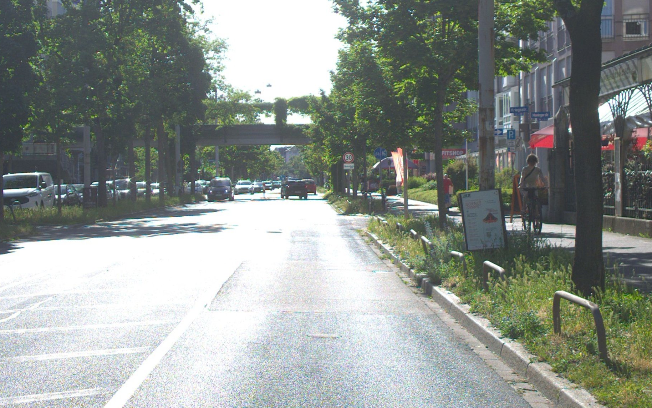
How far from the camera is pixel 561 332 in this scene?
35.7ft

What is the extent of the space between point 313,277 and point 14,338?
891cm

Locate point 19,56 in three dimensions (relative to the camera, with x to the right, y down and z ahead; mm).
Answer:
(-9001, -4292, 35783)

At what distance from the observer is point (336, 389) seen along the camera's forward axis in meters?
9.19

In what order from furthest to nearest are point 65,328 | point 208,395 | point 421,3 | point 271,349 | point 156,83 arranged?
point 156,83 > point 421,3 > point 65,328 > point 271,349 > point 208,395

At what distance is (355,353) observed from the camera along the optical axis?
11.3 meters

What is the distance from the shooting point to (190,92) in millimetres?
71657

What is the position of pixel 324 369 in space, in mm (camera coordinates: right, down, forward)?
(-13, 1372, 10184)

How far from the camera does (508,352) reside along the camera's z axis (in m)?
10.9

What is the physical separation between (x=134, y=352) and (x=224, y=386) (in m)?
1.86

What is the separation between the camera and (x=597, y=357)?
31.2 feet

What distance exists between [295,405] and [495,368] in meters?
2.49

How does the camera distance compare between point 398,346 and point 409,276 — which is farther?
point 409,276

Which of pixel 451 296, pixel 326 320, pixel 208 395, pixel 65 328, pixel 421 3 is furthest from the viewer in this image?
pixel 421 3

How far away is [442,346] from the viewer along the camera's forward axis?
12.0 meters

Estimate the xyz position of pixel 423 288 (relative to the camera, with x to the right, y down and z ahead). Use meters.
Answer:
(1.48, 1.27, 18.49)

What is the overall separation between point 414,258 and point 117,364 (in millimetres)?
13310

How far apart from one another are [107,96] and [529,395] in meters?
41.4

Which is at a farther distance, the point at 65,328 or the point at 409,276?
the point at 409,276

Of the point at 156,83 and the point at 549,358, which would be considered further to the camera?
the point at 156,83

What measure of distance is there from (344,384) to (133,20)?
4544 centimetres

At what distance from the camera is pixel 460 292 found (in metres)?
16.2

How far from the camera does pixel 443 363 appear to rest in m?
10.7
